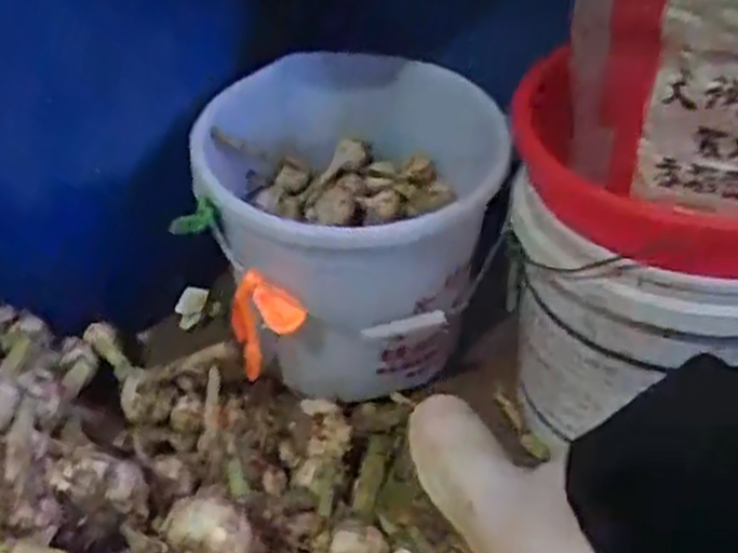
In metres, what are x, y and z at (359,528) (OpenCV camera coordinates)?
(-0.008, 0.192, 0.648)

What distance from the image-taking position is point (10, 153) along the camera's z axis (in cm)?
82.3

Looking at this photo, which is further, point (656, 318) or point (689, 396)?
point (656, 318)

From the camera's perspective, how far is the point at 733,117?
57.3 centimetres

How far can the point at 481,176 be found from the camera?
0.95 metres

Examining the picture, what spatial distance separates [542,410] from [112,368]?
0.41 meters

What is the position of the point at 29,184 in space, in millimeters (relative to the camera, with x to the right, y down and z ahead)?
(-344, -94, 849)

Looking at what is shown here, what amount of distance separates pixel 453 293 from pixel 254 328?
17.4 cm

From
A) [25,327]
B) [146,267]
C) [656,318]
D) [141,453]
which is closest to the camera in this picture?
[656,318]

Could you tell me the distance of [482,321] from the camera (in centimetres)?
75.9

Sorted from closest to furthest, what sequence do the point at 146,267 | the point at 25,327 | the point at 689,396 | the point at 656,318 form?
the point at 689,396, the point at 656,318, the point at 25,327, the point at 146,267

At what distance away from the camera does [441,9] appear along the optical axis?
688 mm

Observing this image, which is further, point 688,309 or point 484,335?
point 484,335

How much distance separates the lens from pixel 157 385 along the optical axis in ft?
2.53

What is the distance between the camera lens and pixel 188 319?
919 millimetres

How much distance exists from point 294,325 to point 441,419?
153mm

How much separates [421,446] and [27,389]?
0.33 metres

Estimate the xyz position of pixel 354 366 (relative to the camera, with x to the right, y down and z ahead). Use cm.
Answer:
(-1.3, 8.1, 76.2)

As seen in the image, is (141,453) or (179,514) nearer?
(179,514)

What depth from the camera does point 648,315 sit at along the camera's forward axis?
60.0cm

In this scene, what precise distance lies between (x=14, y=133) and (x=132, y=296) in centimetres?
21.8

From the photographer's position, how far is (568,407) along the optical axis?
714mm

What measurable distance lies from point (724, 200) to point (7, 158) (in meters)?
0.65
